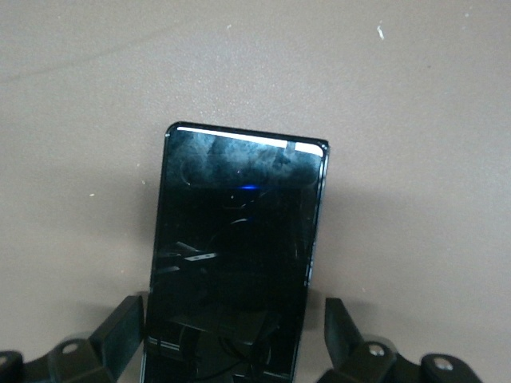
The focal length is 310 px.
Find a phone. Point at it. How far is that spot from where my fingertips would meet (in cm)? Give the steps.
Where the fingertips would meet: at (237, 305), depth ≈ 16.4 cm
Phone: at (242, 191), depth ≈ 13.3 cm
Ahead = object depth - fingertip depth = 13.3 - 16.4 = -3.1 cm
Right of the fingertips ≈ 0.4 cm
Down from the fingertips ≈ -6.0 cm
Straight-line distance = √(ahead² + right² + down²) = √((-3.1)² + 0.4² + (-6.0)²) = 6.8 cm
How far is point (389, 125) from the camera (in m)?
0.140
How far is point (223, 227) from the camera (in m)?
0.135
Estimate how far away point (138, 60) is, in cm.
13.7
